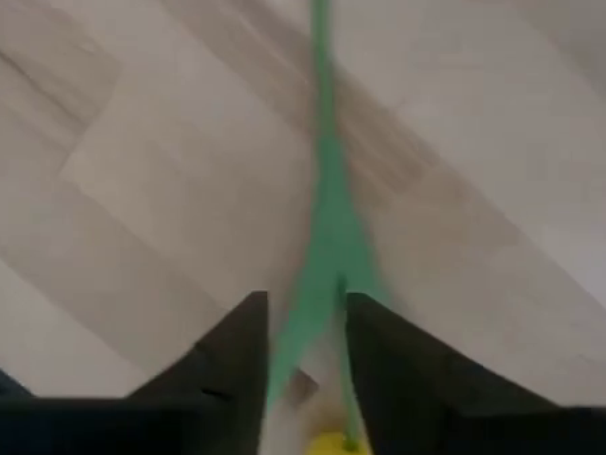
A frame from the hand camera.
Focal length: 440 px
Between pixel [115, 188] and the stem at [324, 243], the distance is 8.1 centimetres.
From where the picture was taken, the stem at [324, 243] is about 16.2 centimetres away.
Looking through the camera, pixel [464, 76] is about 14.9 centimetres away.
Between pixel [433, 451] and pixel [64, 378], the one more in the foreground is pixel [433, 451].
